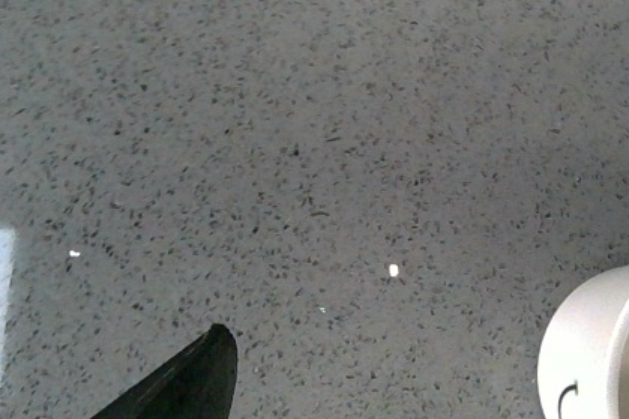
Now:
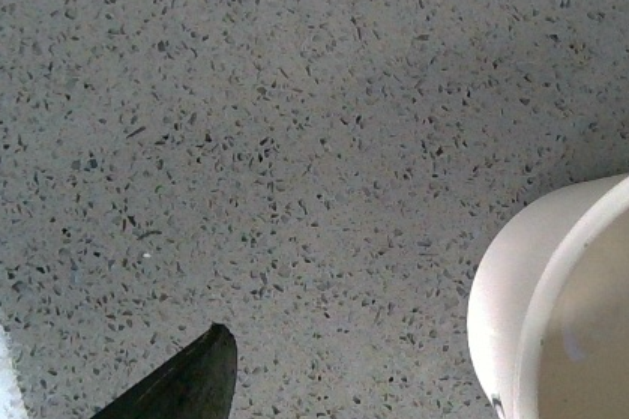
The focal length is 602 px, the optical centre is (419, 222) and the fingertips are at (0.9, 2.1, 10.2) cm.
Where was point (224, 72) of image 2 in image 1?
[407, 116]
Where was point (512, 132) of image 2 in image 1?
[605, 216]
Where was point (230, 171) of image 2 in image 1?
[391, 186]
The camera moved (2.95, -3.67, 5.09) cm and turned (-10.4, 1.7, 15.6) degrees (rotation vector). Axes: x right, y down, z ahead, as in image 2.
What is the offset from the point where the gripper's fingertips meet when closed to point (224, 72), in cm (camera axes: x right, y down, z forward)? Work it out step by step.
Match in image 1: (407, 116)
Lens distortion: small
Without the rotation = (407, 116) rotated by (10.4, -1.7, -15.6) degrees = (343, 10)
Shift in x = 343 − 224 = 119 px
Pixels from centre = 343 − 419 = -76 px
Depth = (focal length × move right − pixels from centre × move ahead) / shift = (602 × 2.95 − (-76) × 5.09) / 119 = (1775.9 − (-386.84)) / 119 = 2162.74 / 119 = 18.2 cm
Right of the camera = (x − centre x) × depth / focal length = (224 − 419) × 18.2 / 602 = -5.9 cm
Down from the camera = (y − centre y) × depth / focal length = (72 − 222) × 18.2 / 602 = -4.5 cm
From the fingertips = (right, down, depth) − fingertips = (-5.9, -4.5, 18.2) − (0.9, 2.1, 10.2) = (-6.8, -6.6, 8.0) cm
Would the fingertips close on that exact spot? no
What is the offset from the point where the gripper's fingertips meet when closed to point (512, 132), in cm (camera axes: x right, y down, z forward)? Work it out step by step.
Match in image 1: (605, 216)
Lens distortion: small
Without the rotation = (605, 216) rotated by (10.4, -1.7, -15.6) degrees = (567, 58)
Shift in y = 58 − 132 = -74 px
Pixels from centre = 58 − 222 = -164 px
Depth = (focal length × move down − pixels from centre × move ahead) / shift = (602 × (-3.67) − (-164) × 5.09) / (-74) = (-2209.34 − (-834.76)) / (-74) = -1374.58 / (-74) = 18.6 cm
Right of the camera = (x − centre x) × depth / focal length = (512 − 419) × 18.6 / 602 = 2.9 cm
Down from the camera = (y − centre y) × depth / focal length = (132 − 222) × 18.6 / 602 = -2.8 cm
From the fingertips = (right, down, depth) − fingertips = (2.9, -2.8, 18.6) − (0.9, 2.1, 10.2) = (2.0, -4.9, 8.4) cm
Would the fingertips close on that exact spot? no
